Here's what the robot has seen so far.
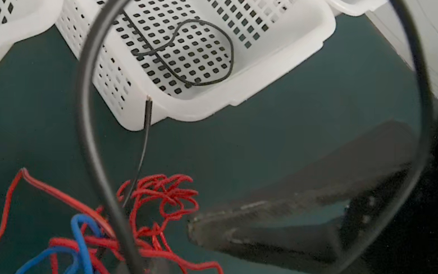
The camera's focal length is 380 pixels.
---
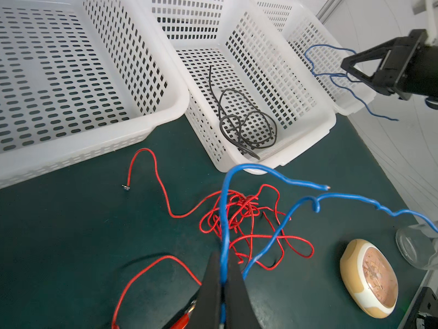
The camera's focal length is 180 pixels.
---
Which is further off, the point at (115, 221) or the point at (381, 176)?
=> The point at (381, 176).
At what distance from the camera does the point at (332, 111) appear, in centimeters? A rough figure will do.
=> 34 cm.
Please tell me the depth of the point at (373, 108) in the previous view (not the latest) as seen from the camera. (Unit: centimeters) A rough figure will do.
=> 56 cm.
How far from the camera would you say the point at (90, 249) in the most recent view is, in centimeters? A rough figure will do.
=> 21 cm.
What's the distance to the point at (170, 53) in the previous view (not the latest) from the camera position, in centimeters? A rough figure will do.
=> 40 cm.
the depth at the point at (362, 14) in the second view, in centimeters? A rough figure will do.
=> 55 cm.
